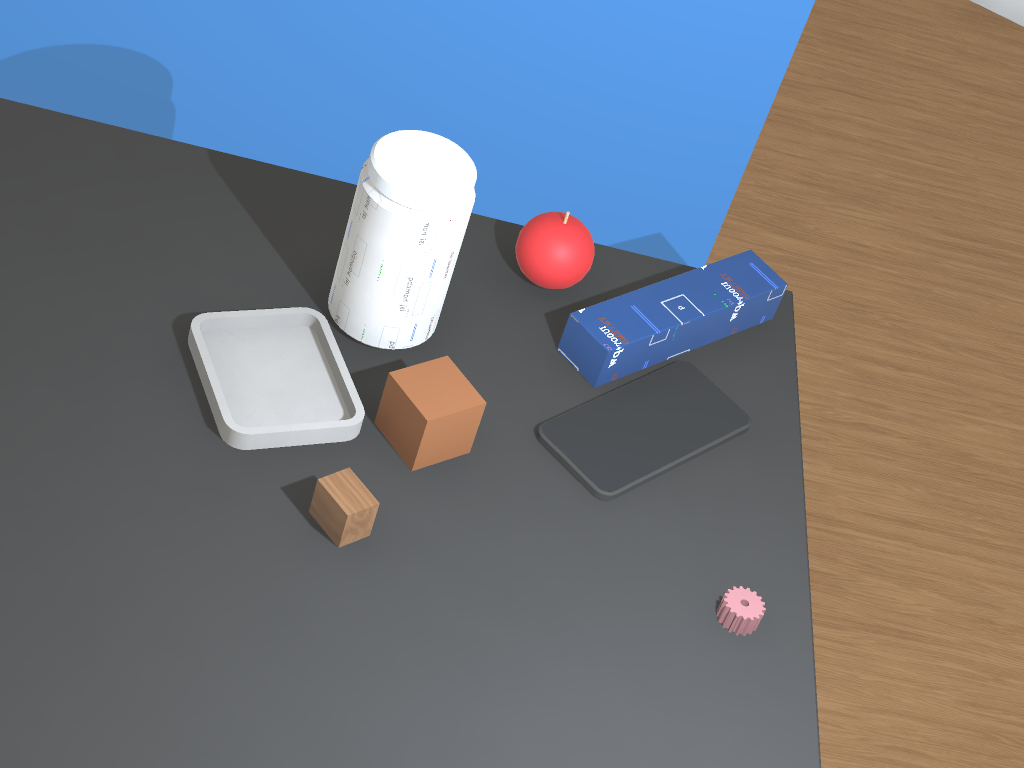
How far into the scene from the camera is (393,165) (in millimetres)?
1370

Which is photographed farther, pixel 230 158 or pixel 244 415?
pixel 230 158

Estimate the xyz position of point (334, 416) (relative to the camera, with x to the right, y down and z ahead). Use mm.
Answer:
(-122, 22, 1386)

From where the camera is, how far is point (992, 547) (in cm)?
285.4

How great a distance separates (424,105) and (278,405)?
62.8 centimetres

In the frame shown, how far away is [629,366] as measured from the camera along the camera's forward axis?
149.1cm

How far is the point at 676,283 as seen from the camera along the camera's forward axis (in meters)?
1.53

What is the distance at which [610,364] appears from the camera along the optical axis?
147.0cm

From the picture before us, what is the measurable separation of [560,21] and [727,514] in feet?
2.05

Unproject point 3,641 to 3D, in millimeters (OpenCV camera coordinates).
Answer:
(-298, 151, 1187)

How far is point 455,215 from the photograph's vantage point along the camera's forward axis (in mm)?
1378

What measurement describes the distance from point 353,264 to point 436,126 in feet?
1.86

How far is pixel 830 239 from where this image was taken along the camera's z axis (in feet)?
10.81

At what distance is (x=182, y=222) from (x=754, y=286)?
1.429 feet

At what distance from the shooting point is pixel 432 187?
4.474 feet

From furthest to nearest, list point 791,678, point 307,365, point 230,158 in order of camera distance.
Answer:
1. point 230,158
2. point 307,365
3. point 791,678

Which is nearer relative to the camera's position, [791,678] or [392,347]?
[791,678]
